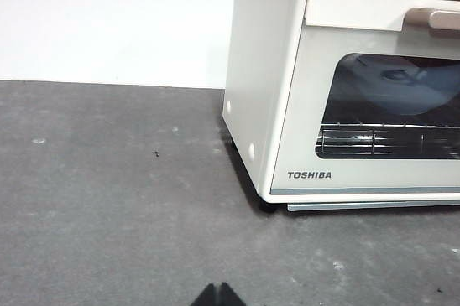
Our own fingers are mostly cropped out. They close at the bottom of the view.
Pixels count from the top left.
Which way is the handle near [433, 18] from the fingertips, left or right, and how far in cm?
About 14.0 cm right.

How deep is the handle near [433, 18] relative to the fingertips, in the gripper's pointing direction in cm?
Looks like 17.3 cm.

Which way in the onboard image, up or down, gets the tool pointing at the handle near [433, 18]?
The gripper should go up.

